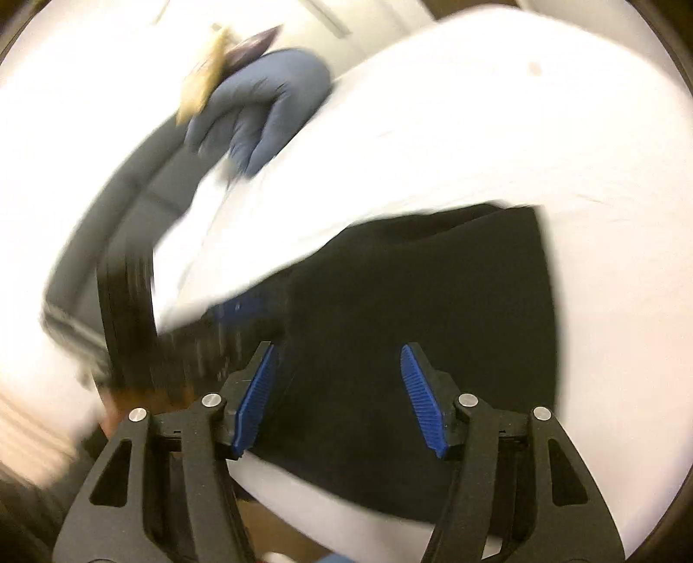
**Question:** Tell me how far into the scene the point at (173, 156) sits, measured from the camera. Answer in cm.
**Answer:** 123.1 cm or so.

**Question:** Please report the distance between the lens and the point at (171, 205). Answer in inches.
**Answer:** 52.7 in, roughly.

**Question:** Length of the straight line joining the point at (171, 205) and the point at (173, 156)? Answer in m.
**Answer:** Roughly 0.315 m in a straight line.

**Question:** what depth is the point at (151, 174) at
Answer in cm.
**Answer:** 119.5 cm, roughly.

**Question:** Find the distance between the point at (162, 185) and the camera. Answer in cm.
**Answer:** Depth: 126.3 cm.

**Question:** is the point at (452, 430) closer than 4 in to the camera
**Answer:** Yes.

